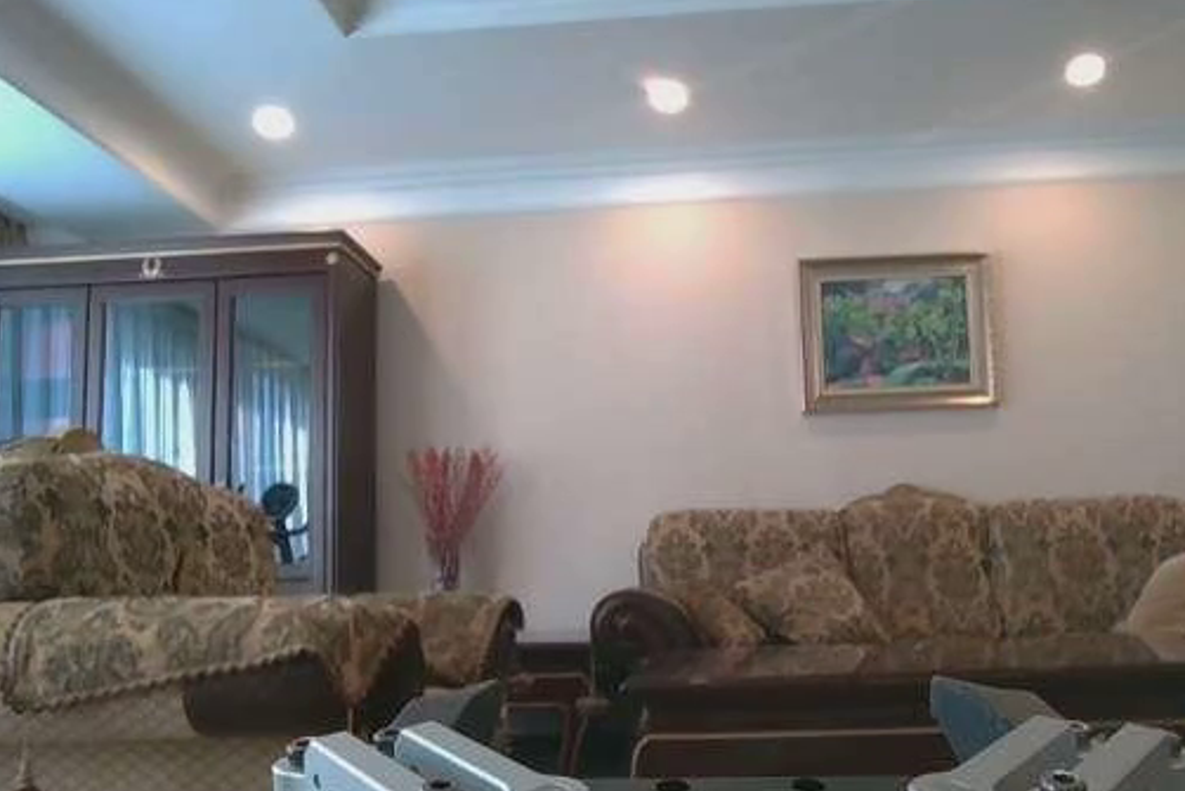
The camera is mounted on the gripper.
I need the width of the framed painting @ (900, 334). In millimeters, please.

779 mm

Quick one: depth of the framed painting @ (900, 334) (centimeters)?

381.5 cm

